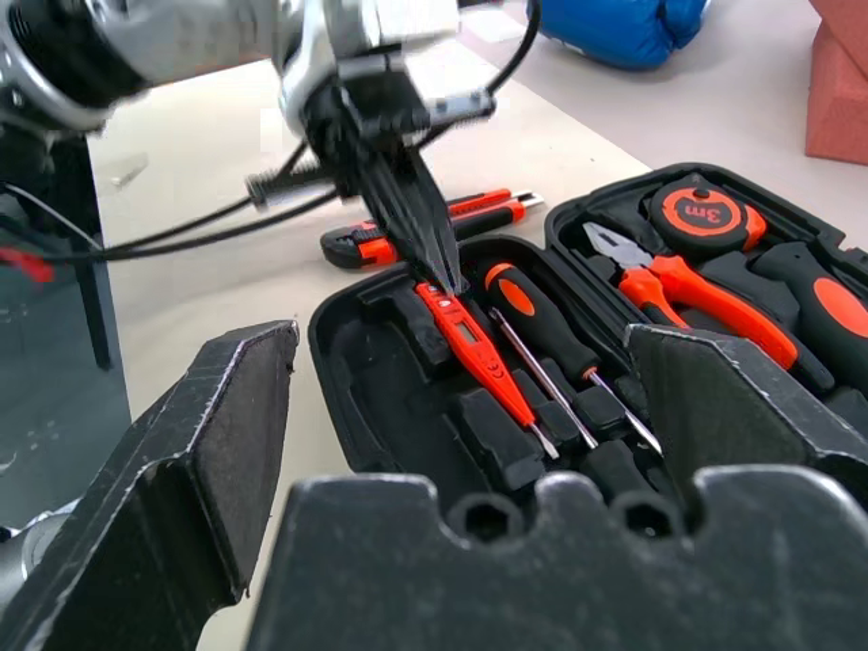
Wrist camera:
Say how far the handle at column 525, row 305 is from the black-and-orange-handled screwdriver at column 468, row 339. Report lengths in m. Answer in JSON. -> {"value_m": 0.037}
